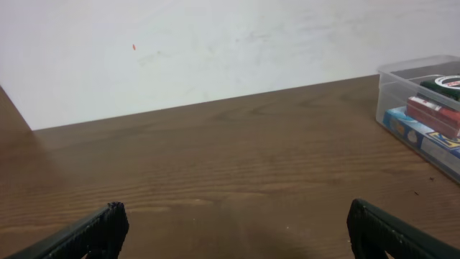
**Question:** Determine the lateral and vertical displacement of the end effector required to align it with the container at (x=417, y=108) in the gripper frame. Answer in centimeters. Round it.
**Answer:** Right by 28 centimeters / down by 5 centimeters

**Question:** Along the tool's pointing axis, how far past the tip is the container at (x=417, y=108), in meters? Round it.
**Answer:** 0.26 meters

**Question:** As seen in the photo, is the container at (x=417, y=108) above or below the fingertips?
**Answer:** Above

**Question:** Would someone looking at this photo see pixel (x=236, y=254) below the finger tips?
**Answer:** Yes

